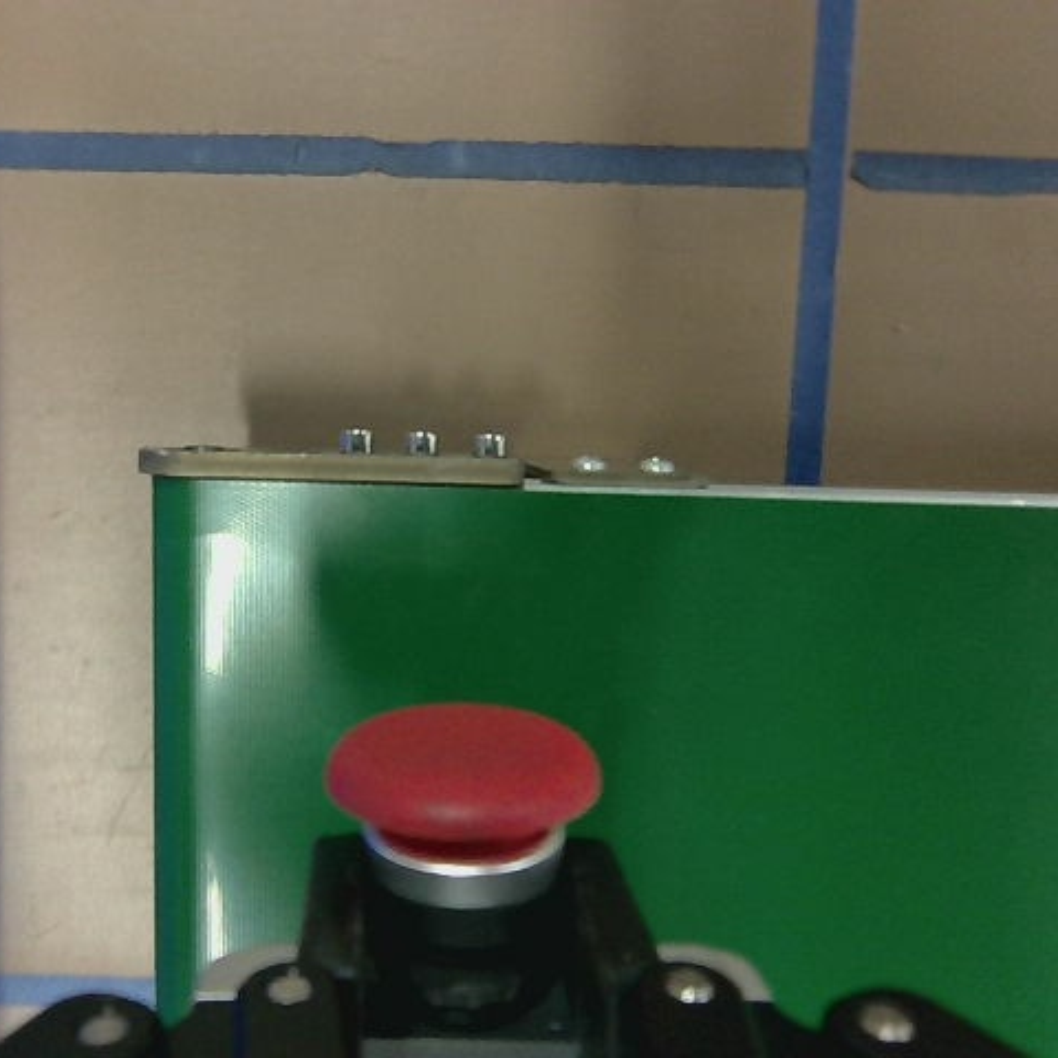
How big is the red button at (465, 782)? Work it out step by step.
True span ≈ 4.1 cm
Opposite edges: (327, 782), (600, 782)
Span in pixels = 600 - 327 = 273 px
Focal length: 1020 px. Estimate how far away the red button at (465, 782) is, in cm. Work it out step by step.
Depth = focal length · true span / span in pixels = 1020 · 4.1 / 273 = 15.3 cm
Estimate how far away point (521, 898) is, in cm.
14.4
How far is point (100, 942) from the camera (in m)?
0.304
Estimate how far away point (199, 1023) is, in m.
0.114
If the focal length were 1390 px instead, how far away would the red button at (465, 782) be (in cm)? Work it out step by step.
Depth = focal length · true span / span in pixels = 1390 · 4.1 / 273 = 20.9 cm
